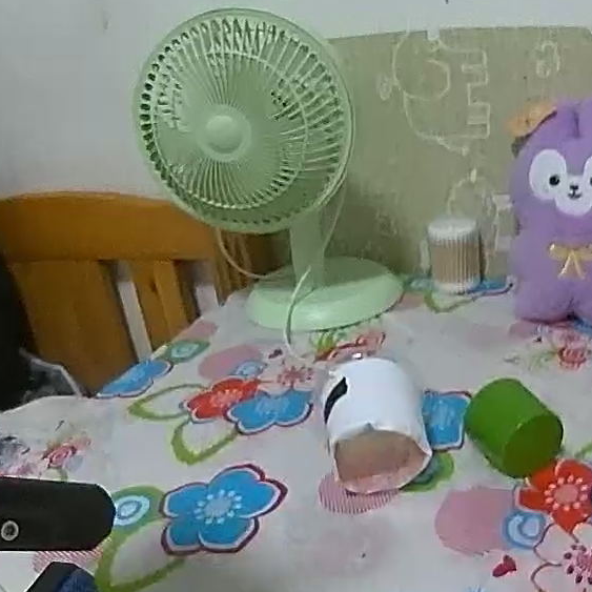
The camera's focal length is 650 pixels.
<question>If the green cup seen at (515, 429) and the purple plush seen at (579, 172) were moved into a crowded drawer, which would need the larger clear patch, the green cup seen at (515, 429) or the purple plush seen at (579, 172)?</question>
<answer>the purple plush</answer>
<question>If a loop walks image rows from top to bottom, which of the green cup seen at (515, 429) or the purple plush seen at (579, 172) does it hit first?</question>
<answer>the purple plush</answer>
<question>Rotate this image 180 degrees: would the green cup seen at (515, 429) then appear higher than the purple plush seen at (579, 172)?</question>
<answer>yes</answer>
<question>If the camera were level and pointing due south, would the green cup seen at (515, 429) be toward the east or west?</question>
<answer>west</answer>
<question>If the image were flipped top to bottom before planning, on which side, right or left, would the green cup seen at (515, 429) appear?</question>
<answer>right</answer>
